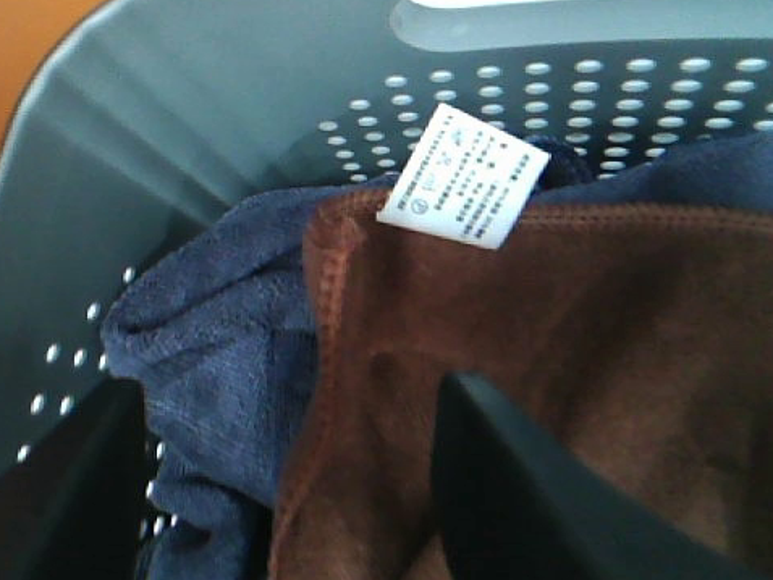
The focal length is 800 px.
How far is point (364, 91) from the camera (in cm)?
18.7
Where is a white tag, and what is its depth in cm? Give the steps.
Pixel: (460, 176)
Opposite edges: (410, 159), (518, 216)
Apparent span = √((518 - 410)² + (216 - 159)²) = 122 px
Physical span ≈ 2.8 cm
Depth = focal length · physical span / apparent span = 800 · 2.8 / 122 = 18.4 cm
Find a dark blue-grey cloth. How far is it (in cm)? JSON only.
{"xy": [211, 357], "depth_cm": 18.9}
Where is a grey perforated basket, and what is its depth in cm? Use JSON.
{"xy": [177, 81], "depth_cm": 16.7}
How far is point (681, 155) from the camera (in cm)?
18.5
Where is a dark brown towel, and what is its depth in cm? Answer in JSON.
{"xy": [579, 340], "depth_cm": 17.8}
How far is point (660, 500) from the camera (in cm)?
16.3
